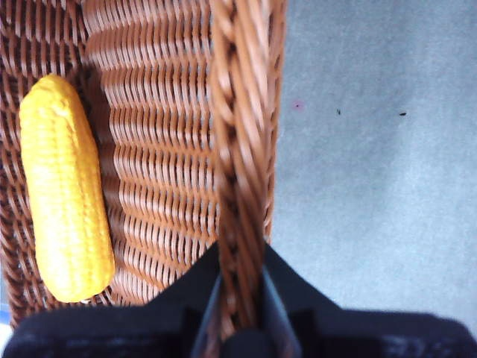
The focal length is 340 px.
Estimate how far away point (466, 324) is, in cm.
30.6
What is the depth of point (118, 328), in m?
0.05
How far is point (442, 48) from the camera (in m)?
0.29
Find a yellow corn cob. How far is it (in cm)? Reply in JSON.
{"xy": [75, 260], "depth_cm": 19.7}
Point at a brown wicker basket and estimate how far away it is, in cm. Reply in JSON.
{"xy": [139, 61], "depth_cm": 18.7}
